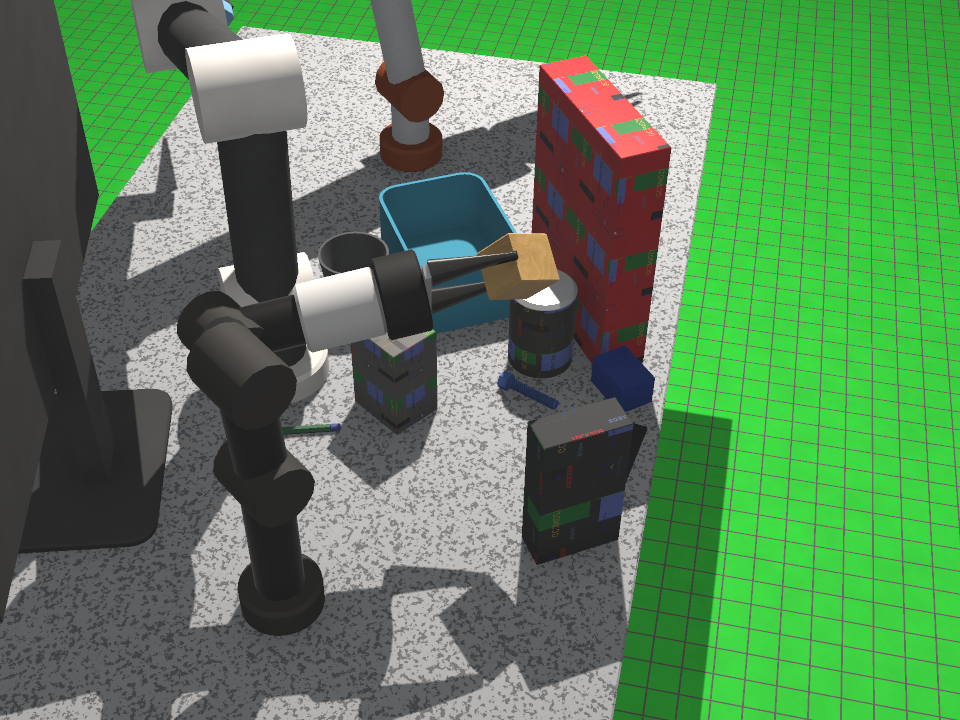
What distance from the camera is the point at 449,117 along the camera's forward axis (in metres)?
1.86

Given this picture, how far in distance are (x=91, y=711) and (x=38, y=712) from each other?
47 mm

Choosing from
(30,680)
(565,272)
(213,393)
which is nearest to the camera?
(213,393)

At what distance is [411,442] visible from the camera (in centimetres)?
138.2

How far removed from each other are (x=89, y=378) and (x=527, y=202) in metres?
0.67

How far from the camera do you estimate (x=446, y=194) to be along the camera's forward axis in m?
1.62

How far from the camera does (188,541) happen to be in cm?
127.9

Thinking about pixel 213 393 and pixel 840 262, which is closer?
pixel 213 393

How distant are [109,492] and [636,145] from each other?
2.100 feet

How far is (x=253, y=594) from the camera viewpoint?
1.19 metres

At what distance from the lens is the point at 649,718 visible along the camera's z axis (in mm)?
1905

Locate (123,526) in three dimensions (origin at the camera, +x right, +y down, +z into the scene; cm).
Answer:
(-35.6, 16.6, 127.9)

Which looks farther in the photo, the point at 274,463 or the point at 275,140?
the point at 275,140

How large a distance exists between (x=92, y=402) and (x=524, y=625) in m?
0.48

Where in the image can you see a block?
(623, 378)

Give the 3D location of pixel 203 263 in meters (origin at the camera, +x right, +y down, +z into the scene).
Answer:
(-0.346, -0.121, 1.604)

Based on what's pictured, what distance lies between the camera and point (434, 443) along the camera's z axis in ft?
4.53

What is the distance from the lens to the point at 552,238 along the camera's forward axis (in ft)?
4.89
